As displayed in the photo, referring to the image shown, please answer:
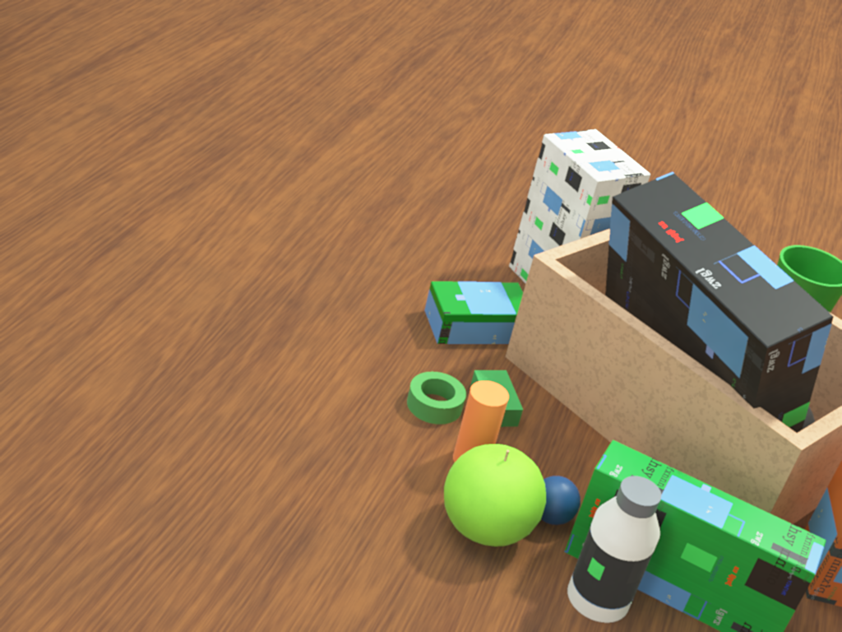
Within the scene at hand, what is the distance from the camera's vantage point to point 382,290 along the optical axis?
1.181m

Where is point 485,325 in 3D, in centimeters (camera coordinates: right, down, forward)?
(6.3, 0.9, 112.3)

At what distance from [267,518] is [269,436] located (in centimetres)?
9.4

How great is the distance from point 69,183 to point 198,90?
29.2 centimetres

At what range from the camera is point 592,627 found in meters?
0.868

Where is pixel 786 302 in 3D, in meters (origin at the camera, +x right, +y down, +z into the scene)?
(0.289, -0.011, 0.904)

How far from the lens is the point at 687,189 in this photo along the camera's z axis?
100.6 cm

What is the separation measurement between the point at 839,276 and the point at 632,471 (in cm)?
44.4

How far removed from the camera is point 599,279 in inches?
44.76

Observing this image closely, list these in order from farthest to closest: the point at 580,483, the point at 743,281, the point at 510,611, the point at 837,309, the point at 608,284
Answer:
the point at 837,309
the point at 608,284
the point at 580,483
the point at 743,281
the point at 510,611

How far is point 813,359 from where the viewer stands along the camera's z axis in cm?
92.1

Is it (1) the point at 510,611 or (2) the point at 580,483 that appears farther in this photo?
(2) the point at 580,483

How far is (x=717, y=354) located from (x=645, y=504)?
185 millimetres

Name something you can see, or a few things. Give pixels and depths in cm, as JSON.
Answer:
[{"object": "box", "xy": [715, 296], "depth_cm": 91.4}]

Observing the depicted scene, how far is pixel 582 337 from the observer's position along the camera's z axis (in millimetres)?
1040

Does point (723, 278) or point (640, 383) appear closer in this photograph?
point (723, 278)

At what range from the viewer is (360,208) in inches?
51.47

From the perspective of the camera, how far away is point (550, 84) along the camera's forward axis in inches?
66.76
